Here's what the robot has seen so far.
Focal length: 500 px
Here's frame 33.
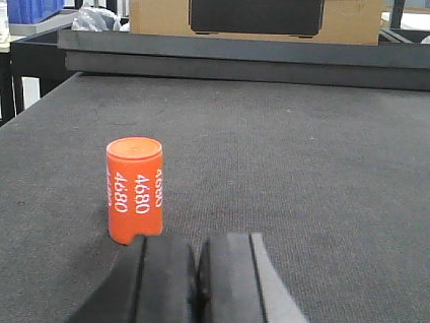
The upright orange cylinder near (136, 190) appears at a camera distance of 15.6 inches.
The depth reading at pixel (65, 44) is 36.3 inches.
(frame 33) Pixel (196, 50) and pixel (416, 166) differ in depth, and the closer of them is pixel (416, 166).
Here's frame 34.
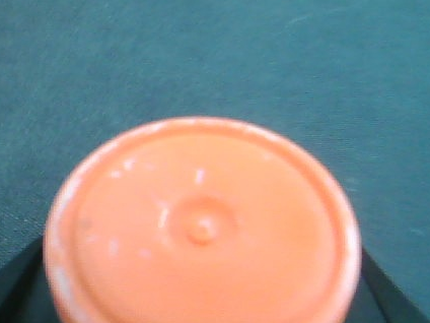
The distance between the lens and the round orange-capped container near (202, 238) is 3.1 inches.
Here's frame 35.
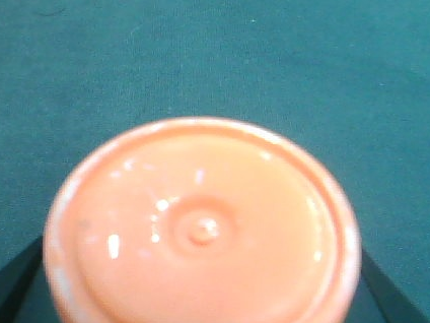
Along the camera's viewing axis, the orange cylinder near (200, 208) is 3.4 inches out.
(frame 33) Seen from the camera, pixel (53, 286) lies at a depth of 14.3 inches.
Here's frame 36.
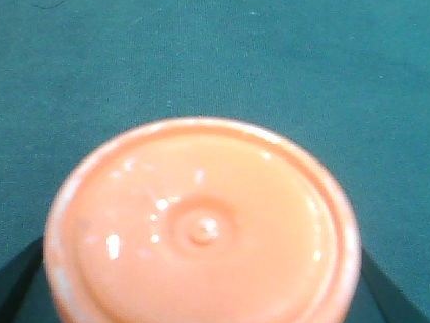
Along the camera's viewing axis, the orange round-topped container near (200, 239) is 3.1 inches out.
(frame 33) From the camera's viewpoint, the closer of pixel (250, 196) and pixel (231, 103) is pixel (250, 196).
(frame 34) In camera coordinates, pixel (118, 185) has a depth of 3.3 inches.
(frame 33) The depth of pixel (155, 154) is 15.8 inches.
